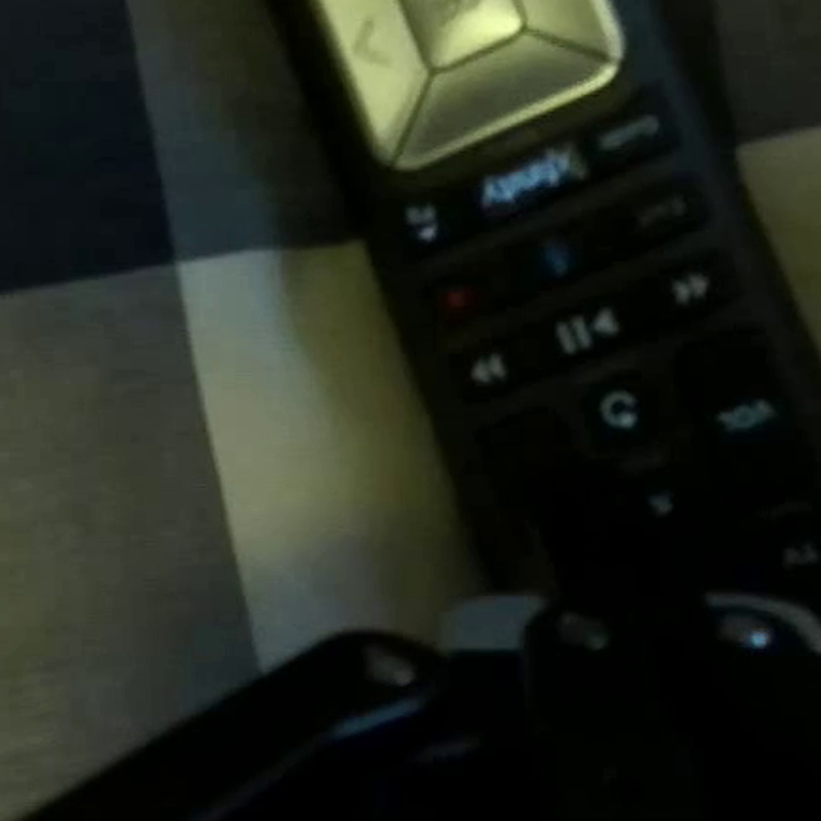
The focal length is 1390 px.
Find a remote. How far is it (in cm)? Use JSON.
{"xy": [627, 394], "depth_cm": 17.0}
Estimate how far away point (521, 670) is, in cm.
12.5
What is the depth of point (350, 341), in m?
0.183
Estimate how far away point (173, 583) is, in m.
0.181
